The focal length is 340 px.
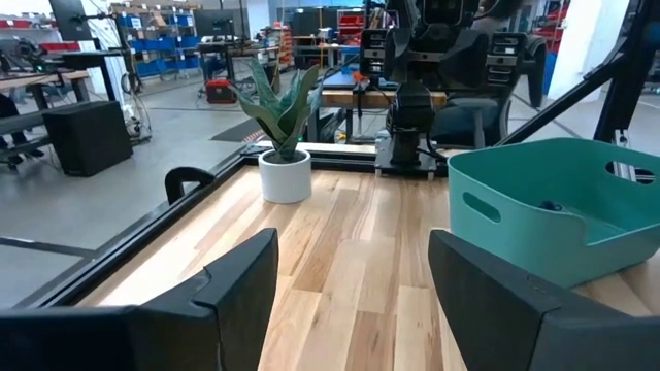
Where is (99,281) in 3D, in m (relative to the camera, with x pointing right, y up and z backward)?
(-0.298, -0.120, -0.423)

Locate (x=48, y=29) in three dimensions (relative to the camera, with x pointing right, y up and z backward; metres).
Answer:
(-2.993, 1.681, -3.495)

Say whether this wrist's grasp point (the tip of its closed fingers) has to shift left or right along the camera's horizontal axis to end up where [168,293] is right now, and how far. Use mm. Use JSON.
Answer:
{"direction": "left", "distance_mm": 42}

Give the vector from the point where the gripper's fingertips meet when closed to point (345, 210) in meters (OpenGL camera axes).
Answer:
(0.014, -0.020, -0.474)

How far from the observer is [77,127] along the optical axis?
9.079ft

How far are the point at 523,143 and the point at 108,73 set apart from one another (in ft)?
14.257

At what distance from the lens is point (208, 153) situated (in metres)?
3.358

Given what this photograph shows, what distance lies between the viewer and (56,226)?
216.4 cm

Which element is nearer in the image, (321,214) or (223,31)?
(321,214)

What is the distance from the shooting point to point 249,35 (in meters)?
4.909

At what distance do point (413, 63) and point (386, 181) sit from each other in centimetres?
31.5

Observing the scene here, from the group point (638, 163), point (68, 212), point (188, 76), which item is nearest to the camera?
point (638, 163)

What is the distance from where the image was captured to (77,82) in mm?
3149

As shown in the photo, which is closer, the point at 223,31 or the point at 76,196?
the point at 76,196

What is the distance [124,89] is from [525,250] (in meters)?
4.535

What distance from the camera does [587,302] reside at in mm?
63

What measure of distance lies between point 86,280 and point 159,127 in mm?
4470

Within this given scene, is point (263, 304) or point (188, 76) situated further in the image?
point (188, 76)

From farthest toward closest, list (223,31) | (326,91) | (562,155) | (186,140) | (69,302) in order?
(223,31), (186,140), (326,91), (562,155), (69,302)

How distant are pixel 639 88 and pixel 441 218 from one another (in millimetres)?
402

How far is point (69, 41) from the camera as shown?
3.430m

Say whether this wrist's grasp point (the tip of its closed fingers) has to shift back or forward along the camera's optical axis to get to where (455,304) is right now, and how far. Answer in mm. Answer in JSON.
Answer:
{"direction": "back", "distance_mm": 21}

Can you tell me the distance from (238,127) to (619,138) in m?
3.983

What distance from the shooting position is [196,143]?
365.1 cm

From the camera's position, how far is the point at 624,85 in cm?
56.0

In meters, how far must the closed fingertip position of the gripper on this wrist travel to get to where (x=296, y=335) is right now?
0.276

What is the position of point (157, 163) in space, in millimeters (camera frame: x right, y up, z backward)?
(-1653, 236, -3140)
